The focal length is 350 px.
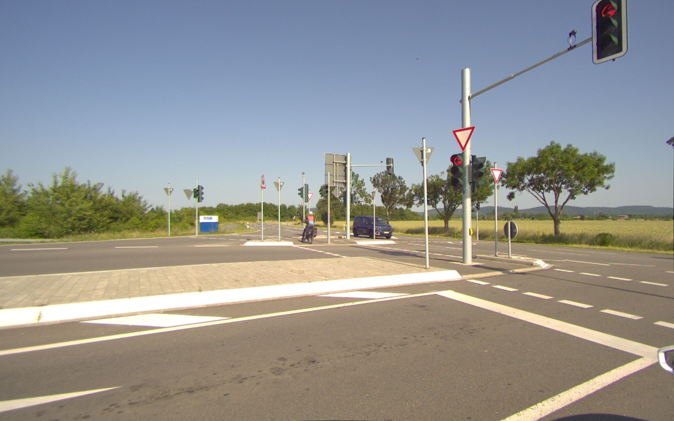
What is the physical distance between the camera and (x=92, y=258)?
32.0 ft

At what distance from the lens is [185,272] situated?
23.9ft

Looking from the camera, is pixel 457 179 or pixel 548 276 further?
pixel 457 179

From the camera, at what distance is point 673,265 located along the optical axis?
37.2ft

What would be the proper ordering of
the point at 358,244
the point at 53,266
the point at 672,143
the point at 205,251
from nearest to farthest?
1. the point at 53,266
2. the point at 205,251
3. the point at 358,244
4. the point at 672,143

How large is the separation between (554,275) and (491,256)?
3.34 m

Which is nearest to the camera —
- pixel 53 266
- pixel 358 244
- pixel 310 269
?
pixel 310 269

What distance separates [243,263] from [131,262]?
10.8 ft

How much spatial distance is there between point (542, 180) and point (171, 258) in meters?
36.2

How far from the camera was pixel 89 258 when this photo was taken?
9743mm

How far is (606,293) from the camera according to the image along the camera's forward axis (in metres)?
6.71

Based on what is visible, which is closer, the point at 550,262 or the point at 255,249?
the point at 550,262

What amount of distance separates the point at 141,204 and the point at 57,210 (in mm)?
10200

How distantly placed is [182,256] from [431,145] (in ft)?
26.8

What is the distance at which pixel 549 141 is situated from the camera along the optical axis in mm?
32986

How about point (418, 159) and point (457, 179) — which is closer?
point (418, 159)

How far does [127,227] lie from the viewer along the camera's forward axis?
33.5 meters

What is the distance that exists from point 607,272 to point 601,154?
2996 cm

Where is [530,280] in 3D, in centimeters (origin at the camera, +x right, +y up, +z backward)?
(436, -149, -789)

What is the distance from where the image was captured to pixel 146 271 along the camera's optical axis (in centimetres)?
715

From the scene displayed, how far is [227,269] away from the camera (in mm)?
7656

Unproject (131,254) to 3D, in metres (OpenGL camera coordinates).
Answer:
(-6.64, -1.28, -11.03)

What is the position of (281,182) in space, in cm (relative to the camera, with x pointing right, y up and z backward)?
(-310, 154, -1835)
